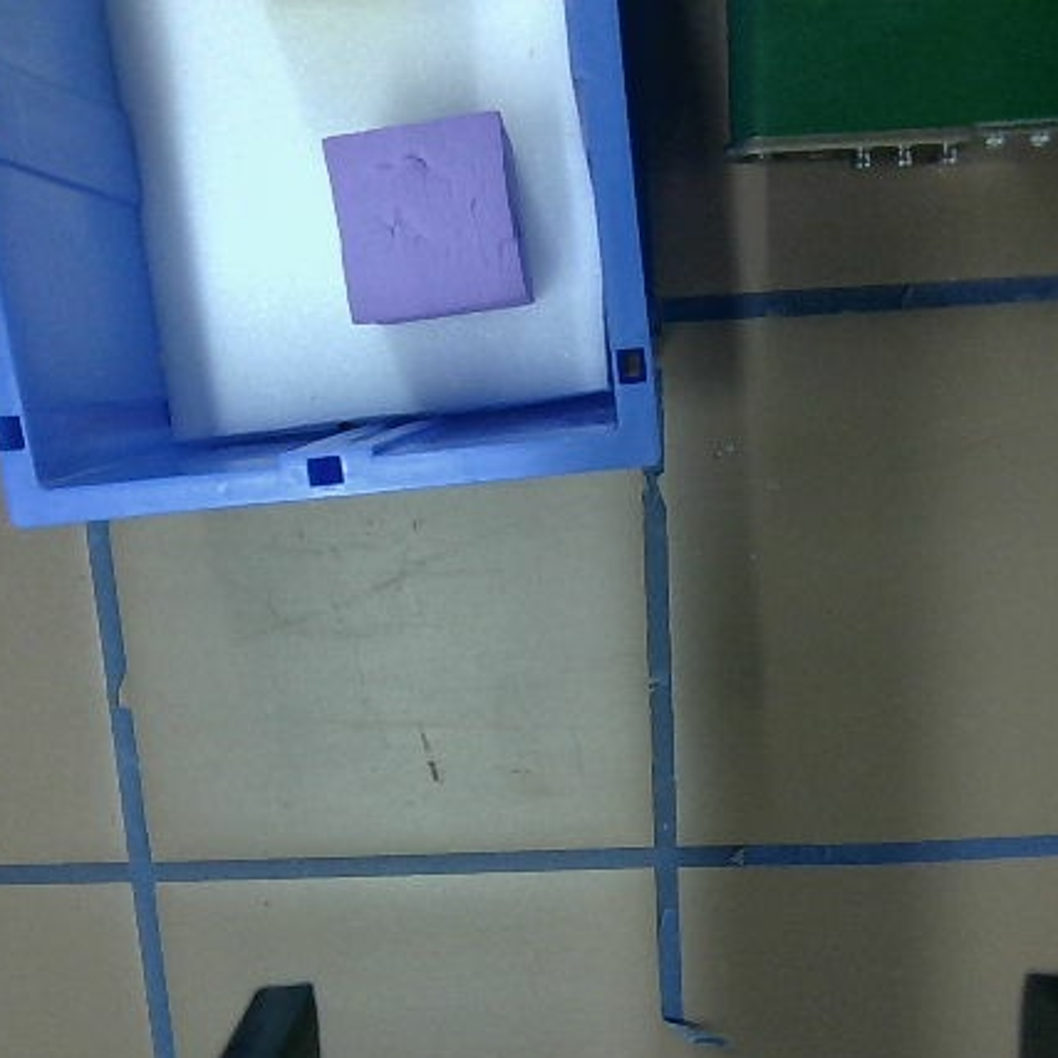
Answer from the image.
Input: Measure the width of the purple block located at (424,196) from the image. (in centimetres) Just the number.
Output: 5.7
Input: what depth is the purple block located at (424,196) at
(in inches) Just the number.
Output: 14.6
